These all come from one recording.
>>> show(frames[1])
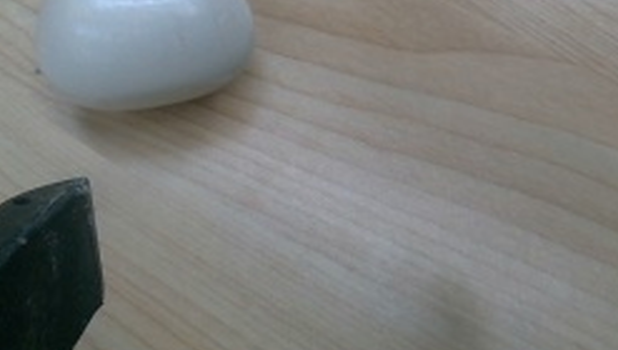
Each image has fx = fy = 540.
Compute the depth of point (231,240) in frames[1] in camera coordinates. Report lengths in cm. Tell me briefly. Depth: 13.6 centimetres.
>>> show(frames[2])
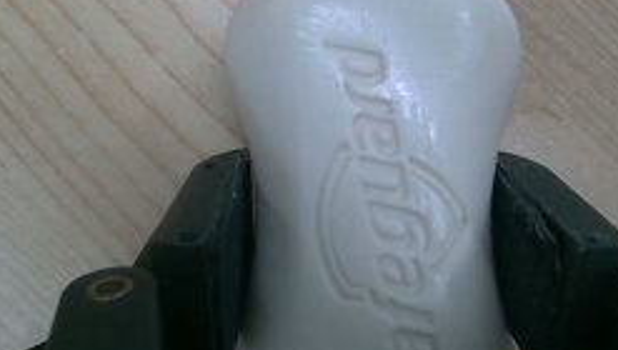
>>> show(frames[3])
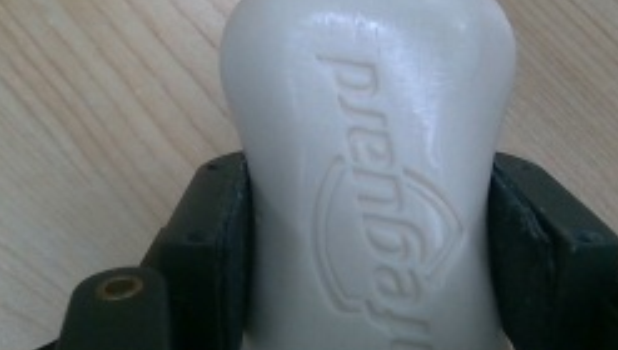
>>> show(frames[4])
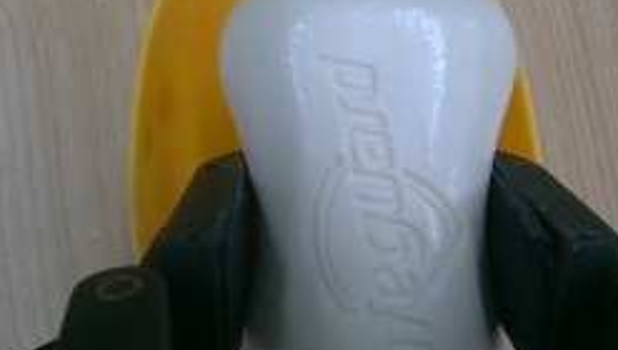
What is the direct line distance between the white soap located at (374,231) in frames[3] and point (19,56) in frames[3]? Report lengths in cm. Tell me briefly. My estimate is 11.4 centimetres.
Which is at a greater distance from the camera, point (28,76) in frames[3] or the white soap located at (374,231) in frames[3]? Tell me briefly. Looks like point (28,76) in frames[3].
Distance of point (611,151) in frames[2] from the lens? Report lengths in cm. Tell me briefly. I'd estimate 11.2 centimetres.
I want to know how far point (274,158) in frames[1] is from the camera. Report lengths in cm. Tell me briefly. Maybe 14.3 centimetres.
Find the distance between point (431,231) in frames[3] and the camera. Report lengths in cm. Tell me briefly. Depth: 8.5 centimetres.
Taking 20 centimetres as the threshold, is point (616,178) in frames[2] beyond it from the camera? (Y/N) N
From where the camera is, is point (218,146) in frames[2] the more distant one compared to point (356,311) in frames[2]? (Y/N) Y
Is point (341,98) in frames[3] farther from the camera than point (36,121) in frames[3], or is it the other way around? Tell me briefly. I'd go with point (36,121) in frames[3].
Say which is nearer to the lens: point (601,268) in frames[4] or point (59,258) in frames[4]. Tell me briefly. The closer one is point (601,268) in frames[4].
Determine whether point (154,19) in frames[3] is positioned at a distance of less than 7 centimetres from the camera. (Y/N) N
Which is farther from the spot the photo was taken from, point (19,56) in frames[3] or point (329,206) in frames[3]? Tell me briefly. Point (19,56) in frames[3] is further.
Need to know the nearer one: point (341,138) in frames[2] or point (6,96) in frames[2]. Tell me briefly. Closer: point (341,138) in frames[2]
